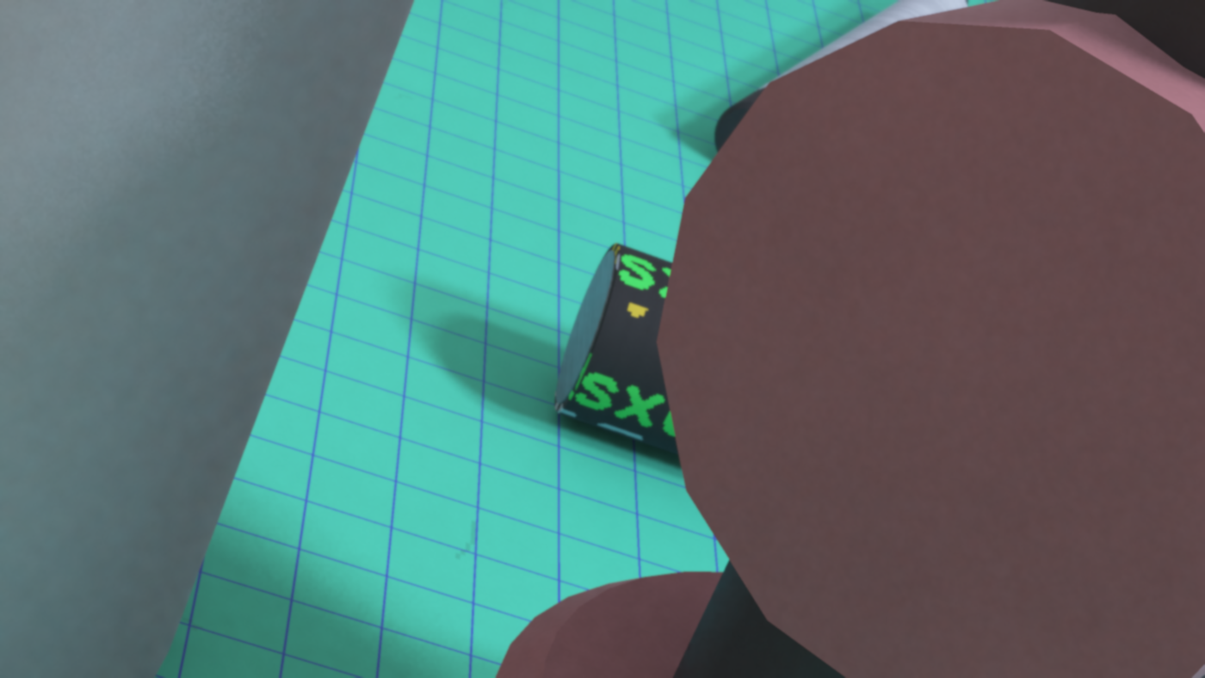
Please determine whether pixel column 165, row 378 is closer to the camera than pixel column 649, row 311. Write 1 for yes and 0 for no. 1
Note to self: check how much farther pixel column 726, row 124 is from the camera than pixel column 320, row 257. ~85 millimeters.
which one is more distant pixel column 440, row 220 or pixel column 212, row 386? Pixel column 440, row 220.
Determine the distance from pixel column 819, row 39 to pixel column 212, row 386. ~321 millimeters.
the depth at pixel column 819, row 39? ~599 millimeters.
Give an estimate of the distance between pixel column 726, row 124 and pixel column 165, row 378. ~240 millimeters.
